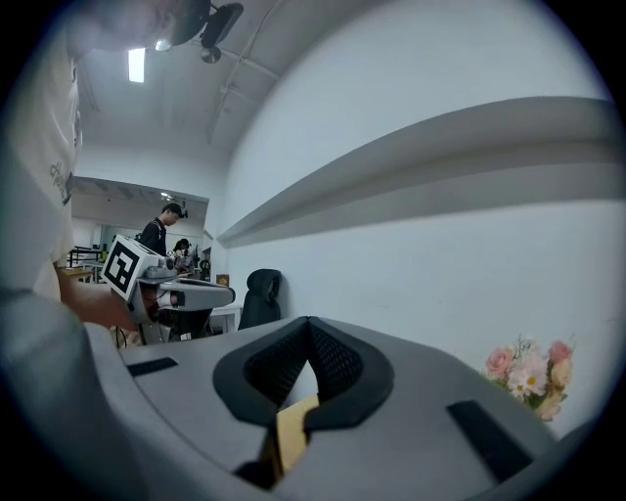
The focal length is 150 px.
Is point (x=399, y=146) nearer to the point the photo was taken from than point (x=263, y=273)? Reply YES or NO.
YES
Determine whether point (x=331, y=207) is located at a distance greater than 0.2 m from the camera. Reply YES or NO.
YES
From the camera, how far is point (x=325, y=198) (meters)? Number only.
0.622
